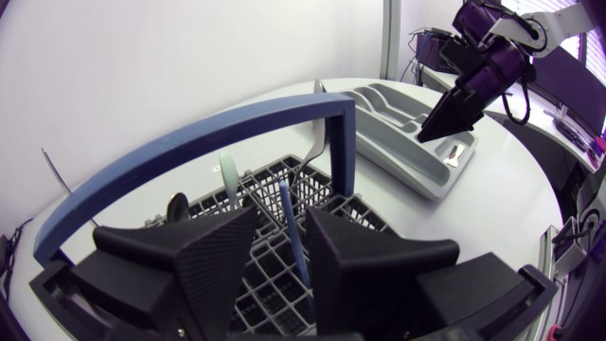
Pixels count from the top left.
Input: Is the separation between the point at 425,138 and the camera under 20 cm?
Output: No.
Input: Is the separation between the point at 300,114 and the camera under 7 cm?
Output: No.
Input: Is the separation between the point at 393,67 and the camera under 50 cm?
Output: No.
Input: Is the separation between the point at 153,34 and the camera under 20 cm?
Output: No.
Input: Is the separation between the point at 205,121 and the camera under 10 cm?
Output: Yes.
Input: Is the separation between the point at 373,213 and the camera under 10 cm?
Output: No.
